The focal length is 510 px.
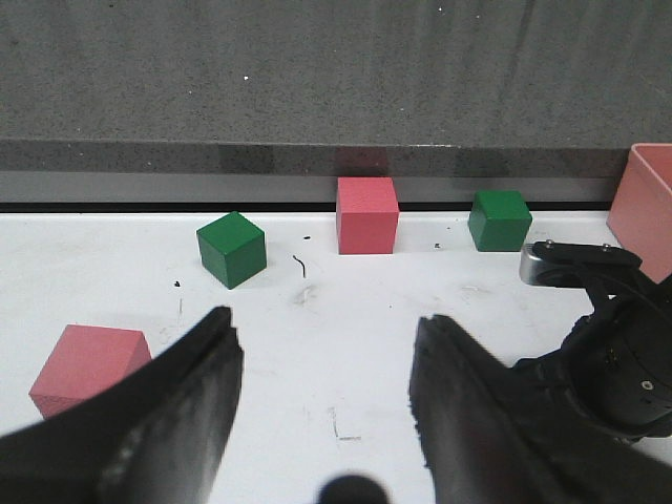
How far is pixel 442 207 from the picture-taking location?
2.014 ft

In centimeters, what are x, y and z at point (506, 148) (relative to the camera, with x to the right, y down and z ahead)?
(18.2, -8.6, 55.6)

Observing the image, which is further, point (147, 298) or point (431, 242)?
point (431, 242)

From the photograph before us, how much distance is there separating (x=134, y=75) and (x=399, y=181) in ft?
1.137

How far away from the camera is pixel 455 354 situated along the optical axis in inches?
3.66

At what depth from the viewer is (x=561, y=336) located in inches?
19.11

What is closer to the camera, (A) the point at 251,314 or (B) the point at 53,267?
(A) the point at 251,314

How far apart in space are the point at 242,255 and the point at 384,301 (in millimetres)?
146

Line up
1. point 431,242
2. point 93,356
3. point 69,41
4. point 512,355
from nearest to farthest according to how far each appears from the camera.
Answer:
point 93,356 < point 512,355 < point 431,242 < point 69,41

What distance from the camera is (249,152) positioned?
0.542 meters

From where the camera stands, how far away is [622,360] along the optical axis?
0.938 ft

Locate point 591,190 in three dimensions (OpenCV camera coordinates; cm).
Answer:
(29.8, -4.5, 60.7)

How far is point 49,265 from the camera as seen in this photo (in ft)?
1.705

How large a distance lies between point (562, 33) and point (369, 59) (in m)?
0.338

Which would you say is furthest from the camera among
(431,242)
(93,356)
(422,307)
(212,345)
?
(431,242)

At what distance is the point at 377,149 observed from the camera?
0.547m

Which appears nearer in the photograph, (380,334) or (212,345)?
(212,345)

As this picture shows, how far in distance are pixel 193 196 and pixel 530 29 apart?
0.593m

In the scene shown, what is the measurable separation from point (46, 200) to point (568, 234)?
0.590 meters

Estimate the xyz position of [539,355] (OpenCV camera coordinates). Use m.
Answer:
(0.182, 0.114, 0.467)

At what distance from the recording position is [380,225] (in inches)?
20.63

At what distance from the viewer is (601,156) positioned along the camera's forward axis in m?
0.569
